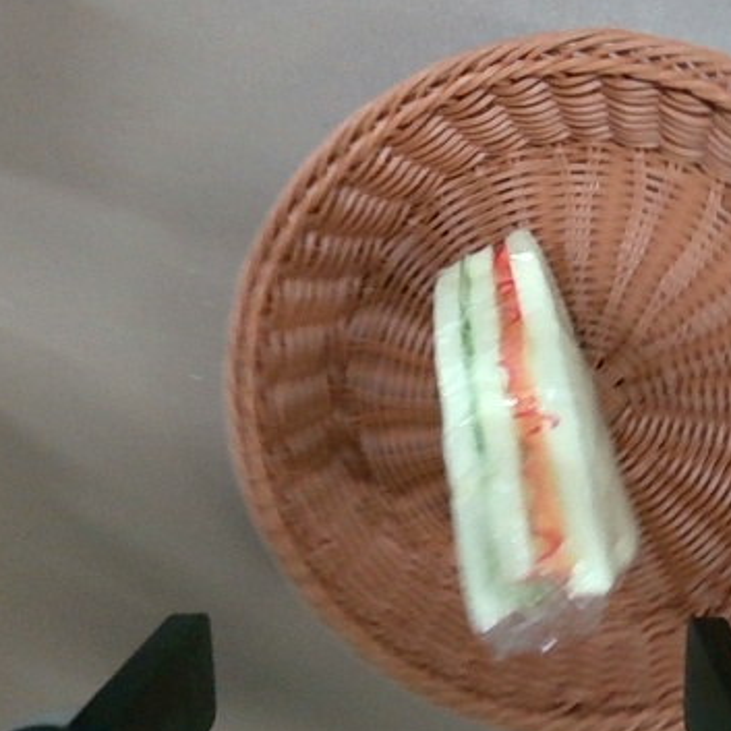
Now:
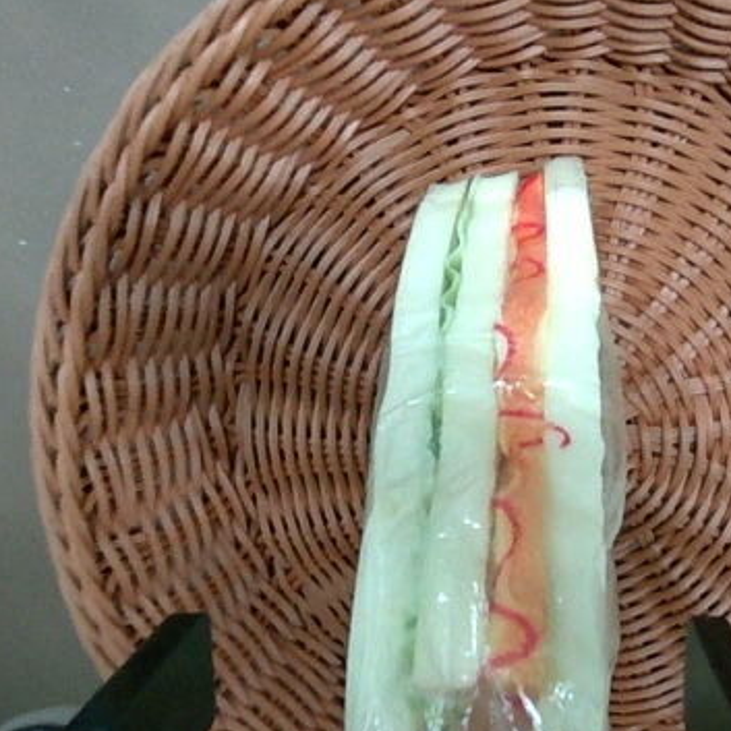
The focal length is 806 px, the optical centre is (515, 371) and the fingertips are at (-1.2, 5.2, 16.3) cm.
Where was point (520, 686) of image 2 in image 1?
[557, 570]
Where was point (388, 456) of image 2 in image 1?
[455, 460]
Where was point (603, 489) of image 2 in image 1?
[584, 447]
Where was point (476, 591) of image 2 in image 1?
[520, 526]
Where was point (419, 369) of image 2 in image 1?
[460, 403]
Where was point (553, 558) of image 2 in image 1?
[561, 495]
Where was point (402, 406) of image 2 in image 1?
[456, 429]
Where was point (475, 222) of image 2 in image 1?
[472, 291]
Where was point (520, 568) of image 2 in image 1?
[542, 506]
